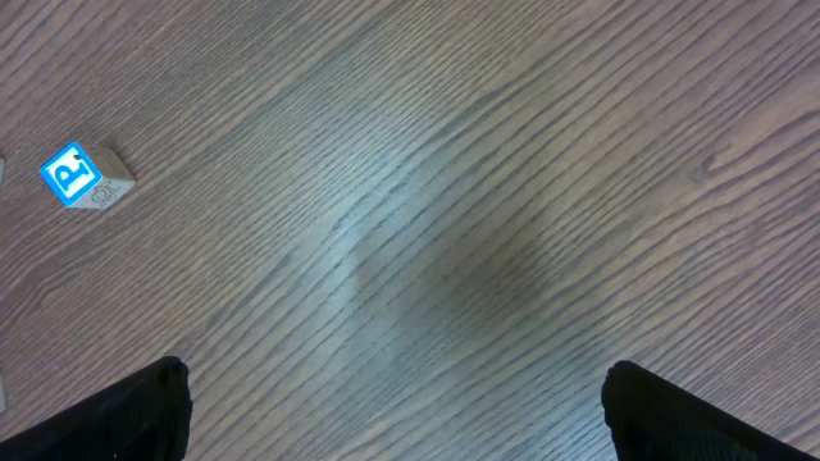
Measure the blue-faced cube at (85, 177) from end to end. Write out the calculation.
Real size ~ 4.1 cm
Edge pixels: (60, 198), (115, 154)
Size in pixels = sqrt((115 - 60)**2 + (198 - 154)**2) = 70 px
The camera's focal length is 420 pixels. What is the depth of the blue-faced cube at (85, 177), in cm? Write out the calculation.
Depth = focal length * real size / size in pixels = 420 * 4.1 / 70 = 24.6 cm
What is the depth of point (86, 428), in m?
0.06
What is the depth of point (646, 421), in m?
0.08
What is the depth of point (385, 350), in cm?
27.1
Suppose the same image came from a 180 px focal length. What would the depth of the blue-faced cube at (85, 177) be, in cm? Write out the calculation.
Depth = focal length * real size / size in pixels = 180 * 4.1 / 70 = 10.5 cm
